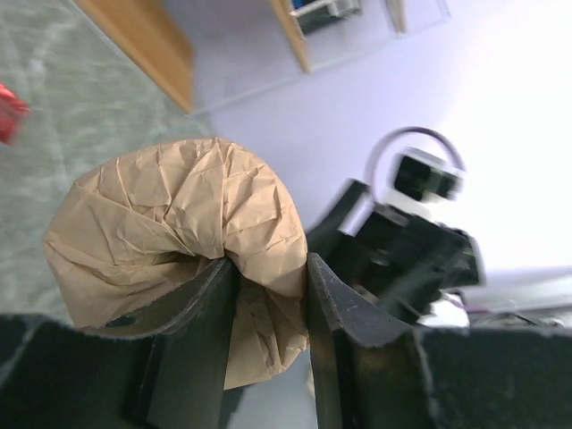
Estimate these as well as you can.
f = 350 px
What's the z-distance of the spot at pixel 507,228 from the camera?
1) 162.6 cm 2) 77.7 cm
2) 77.7 cm
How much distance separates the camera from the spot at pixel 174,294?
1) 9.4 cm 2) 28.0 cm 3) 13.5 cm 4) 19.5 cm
1) 9.4 cm
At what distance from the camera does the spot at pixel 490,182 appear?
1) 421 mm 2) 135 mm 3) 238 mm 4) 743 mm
4) 743 mm
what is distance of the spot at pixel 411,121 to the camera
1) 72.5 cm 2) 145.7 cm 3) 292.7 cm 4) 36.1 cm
1) 72.5 cm
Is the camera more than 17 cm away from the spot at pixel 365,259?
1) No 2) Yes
2) Yes
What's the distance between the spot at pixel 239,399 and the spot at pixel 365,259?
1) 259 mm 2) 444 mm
2) 444 mm
